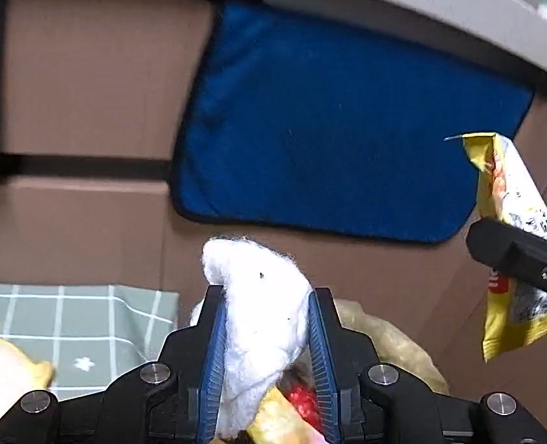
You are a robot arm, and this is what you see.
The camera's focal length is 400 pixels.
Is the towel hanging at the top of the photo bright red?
No, it's blue.
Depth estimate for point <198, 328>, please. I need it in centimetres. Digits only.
9.5
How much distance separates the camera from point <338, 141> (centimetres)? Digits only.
32.9
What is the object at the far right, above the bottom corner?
A yellow and white wrapper
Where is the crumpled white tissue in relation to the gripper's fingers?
The tissue is between the two black gripper fingers.
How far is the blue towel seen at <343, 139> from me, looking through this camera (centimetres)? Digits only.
33.0
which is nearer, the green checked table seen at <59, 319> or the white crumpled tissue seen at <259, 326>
white crumpled tissue
